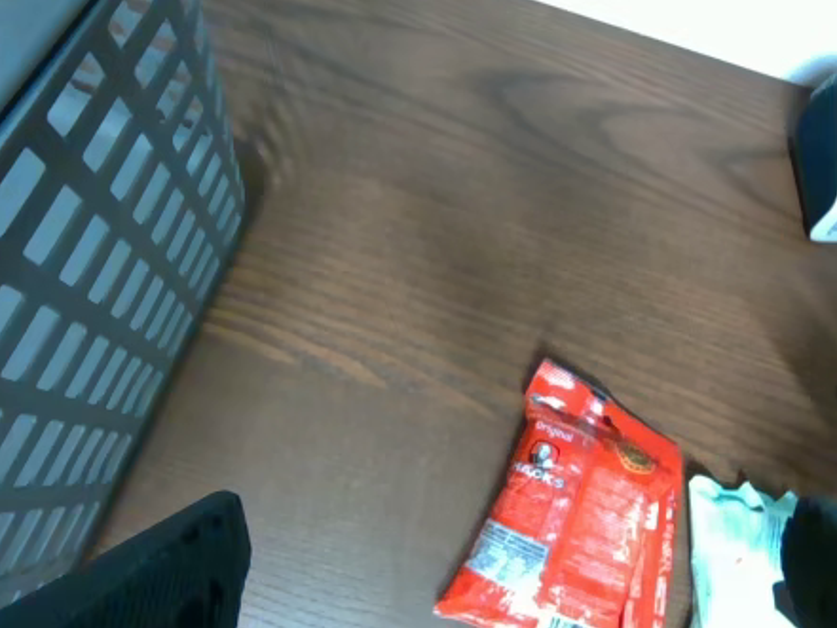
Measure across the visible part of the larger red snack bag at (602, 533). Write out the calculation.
Real size: about 12.2 cm
Edge pixels: (501, 491), (671, 562)
Apparent size = sqrt((671 - 501)^2 + (562 - 491)^2) = 184 px
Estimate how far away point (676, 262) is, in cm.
47.5
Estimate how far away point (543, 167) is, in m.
0.482
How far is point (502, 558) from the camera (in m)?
0.364
